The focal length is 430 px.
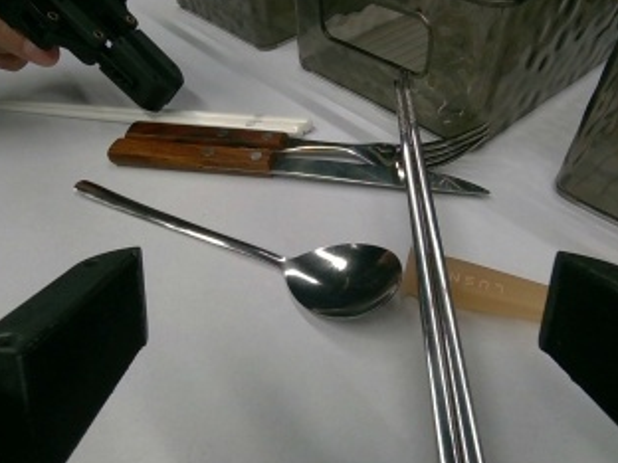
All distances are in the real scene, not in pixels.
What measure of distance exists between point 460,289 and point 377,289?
3.2 cm

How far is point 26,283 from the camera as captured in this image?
0.19 meters

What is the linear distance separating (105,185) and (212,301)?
0.11m

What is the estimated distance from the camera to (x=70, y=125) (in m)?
0.28

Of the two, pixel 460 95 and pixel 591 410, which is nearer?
pixel 591 410

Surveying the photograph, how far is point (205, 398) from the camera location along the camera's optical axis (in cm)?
15.1

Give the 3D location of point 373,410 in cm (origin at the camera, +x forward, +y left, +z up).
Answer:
(14.4, -2.1, -6.0)

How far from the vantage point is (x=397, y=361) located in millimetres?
155

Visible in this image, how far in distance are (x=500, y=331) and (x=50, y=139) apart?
0.922 ft

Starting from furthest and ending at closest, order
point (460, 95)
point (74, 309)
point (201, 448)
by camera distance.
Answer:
point (460, 95) → point (201, 448) → point (74, 309)

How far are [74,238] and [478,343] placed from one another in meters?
0.19

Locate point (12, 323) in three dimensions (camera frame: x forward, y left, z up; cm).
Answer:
(6.2, 4.4, -1.4)

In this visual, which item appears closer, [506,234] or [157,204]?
[506,234]

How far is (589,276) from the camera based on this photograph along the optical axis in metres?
0.08

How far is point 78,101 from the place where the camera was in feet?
1.00

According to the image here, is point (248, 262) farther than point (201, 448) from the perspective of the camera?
Yes

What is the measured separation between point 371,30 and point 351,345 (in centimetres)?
18.2

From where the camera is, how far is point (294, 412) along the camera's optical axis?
0.477ft

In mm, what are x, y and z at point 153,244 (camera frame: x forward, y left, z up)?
(203, 74, -6)

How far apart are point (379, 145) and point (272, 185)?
2.46 inches

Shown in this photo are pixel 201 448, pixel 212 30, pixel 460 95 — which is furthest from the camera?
pixel 212 30

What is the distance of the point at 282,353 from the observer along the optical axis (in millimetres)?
161

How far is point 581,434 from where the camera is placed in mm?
135
